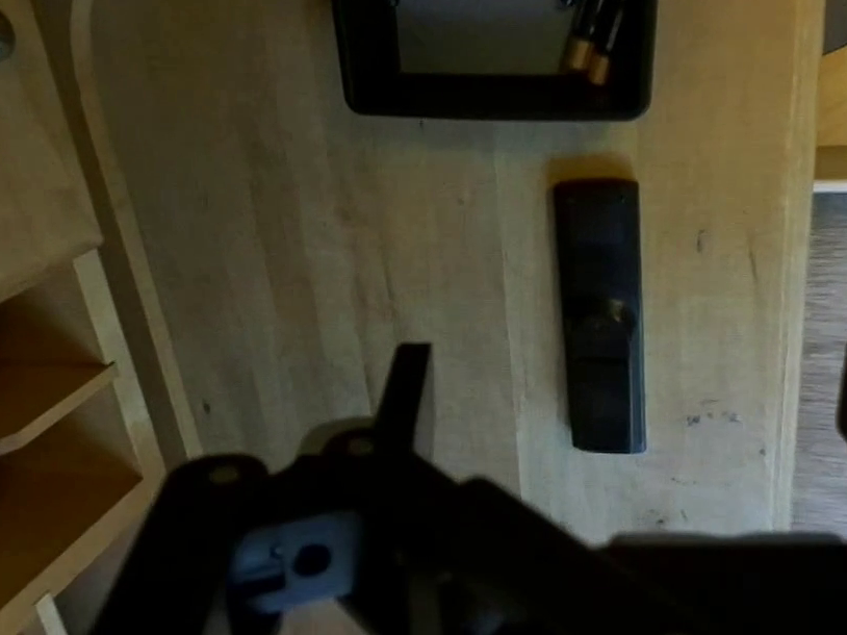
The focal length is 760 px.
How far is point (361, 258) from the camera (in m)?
0.538
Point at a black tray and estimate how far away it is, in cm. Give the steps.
Location: (494, 98)
Edges: (332, 5), (657, 5)
Size in pixels = 657 - 332 = 325 px
True size ≈ 17.5 cm
Depth = focal length · true size / size in pixels = 760 · 17.5 / 325 = 40.9 cm
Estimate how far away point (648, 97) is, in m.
0.397
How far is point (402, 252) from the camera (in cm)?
52.6
